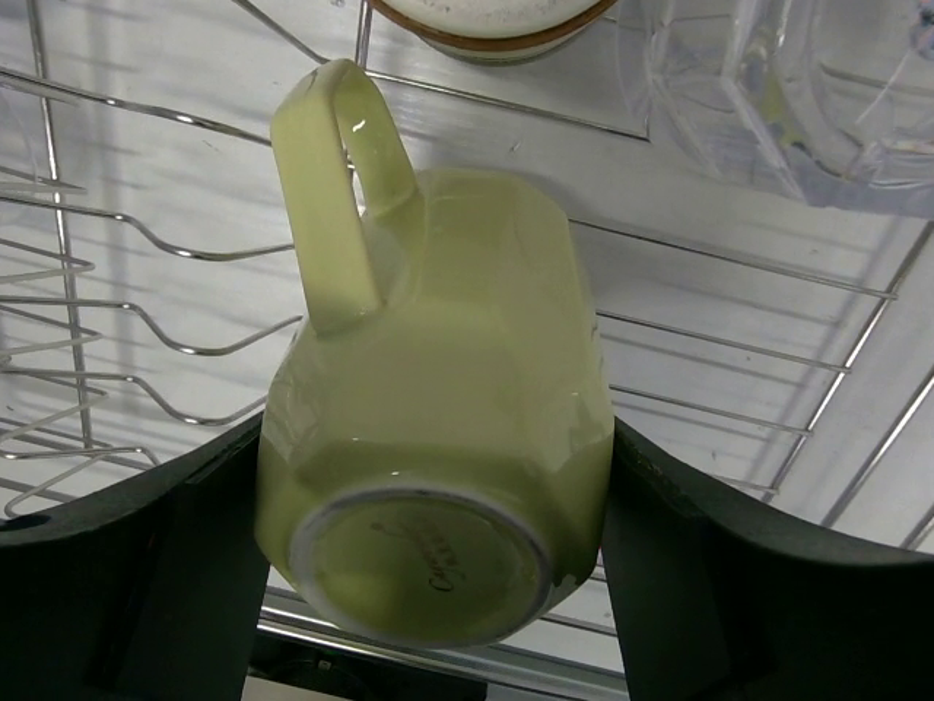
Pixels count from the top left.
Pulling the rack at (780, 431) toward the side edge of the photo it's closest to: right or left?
Right
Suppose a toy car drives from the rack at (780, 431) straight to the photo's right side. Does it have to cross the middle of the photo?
No
